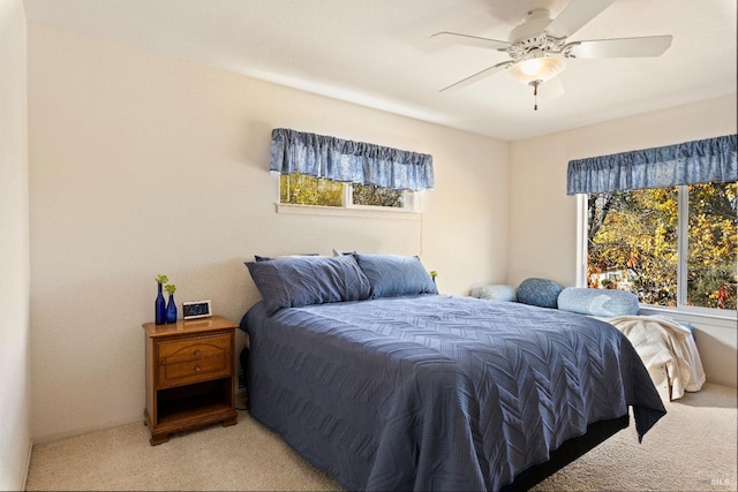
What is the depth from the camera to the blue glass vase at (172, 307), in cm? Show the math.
Edges: (171, 293), (171, 323)
True size across the line of sight ≈ 17.4 cm
Size in pixels = 323 - 293 = 30 px
Focal length ≈ 410 px
Distance = focal length · true size / size in pixels = 410 · 17.4 / 30 = 237.8 cm
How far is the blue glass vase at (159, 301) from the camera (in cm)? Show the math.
Edges: (160, 282), (160, 325)
True size across the line of sight ≈ 24.9 cm
Size in pixels = 325 - 282 = 43 px
Distance = focal length · true size / size in pixels = 410 · 24.9 / 43 = 237.4 cm
